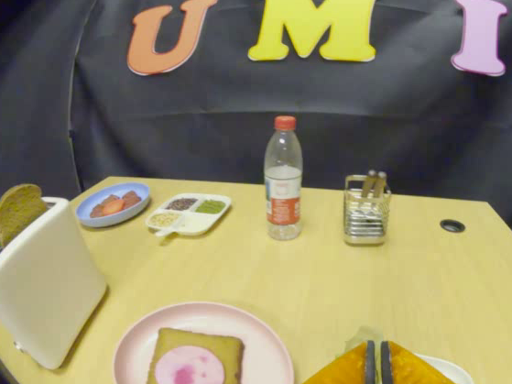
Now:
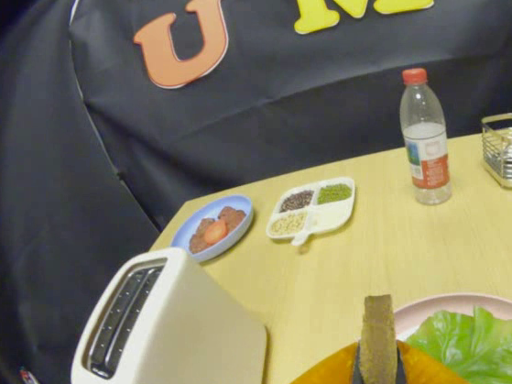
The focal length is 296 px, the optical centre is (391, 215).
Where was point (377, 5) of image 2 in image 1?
[323, 50]
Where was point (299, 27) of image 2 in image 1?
[252, 53]
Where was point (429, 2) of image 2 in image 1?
[370, 56]
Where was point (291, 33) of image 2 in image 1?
[244, 56]
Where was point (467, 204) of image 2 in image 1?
[305, 248]
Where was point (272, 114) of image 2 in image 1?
[202, 124]
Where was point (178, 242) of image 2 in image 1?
[84, 205]
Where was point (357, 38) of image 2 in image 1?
[294, 77]
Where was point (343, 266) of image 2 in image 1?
[179, 265]
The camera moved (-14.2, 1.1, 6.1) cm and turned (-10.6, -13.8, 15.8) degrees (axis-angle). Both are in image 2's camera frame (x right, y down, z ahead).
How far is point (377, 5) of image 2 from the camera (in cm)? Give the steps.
In image 1: (323, 50)
Lens distortion: too large to triangulate
Depth by eye: about 54.5 cm
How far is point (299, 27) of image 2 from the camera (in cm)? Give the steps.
In image 1: (252, 53)
Lens distortion: too large to triangulate
Depth by eye: about 55.9 cm
